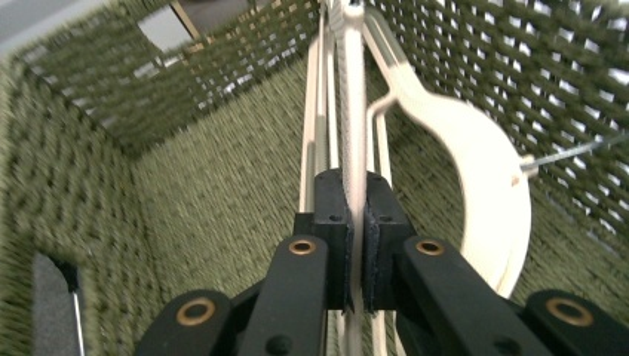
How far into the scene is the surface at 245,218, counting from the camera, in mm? 246 mm
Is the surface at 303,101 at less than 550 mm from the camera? Yes
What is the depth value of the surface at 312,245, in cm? 7.3 cm
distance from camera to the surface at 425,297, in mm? 62 mm
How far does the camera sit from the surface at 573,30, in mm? 133 mm
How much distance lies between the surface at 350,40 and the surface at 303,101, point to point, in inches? 8.1 in
